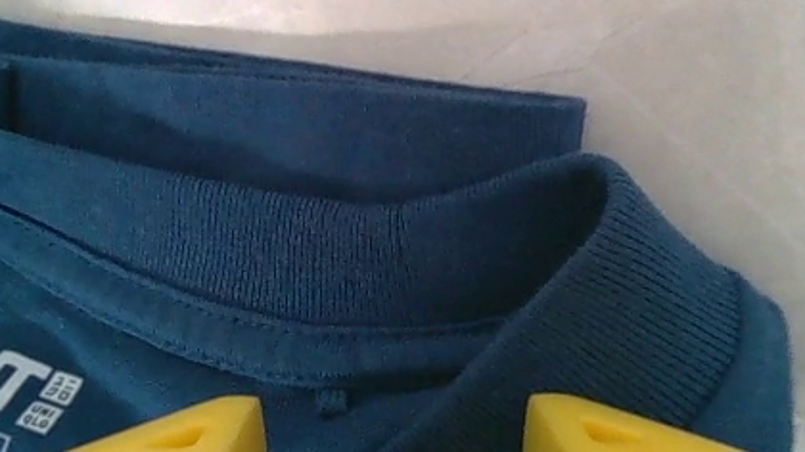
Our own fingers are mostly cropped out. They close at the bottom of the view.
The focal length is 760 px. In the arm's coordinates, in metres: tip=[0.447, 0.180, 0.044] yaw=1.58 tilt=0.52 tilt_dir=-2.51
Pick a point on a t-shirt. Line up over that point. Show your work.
T-shirt: pixel (54, 240)
Going straight down, the gripper lands at: (405, 417)
Gap right in the picture ≈ -0.064 m
Gap up in the picture ≈ 0.020 m
Picture right, in the arm's axes = (cos(yaw), sin(yaw)) = (cos(1.58), sin(1.58)) = (-0.009, 1.000)
Picture up, in the arm's axes = (-sin(yaw), cos(yaw)) = (-1.000, -0.009)
Move = gap right × picture right + gap up × picture up = -0.064 × (-0.009, 1.000) + 0.020 × (-1.000, -0.009) = (-0.019, -0.064) m
Target = tip + move = (0.447, 0.180) + (-0.019, -0.064) = (0.428, 0.116) m
Distance to move = √((-0.019)² + (-0.064)²) = 0.067 m
Lined up already (within 0.02 m)? 0.067 ≥ 0.02, so no
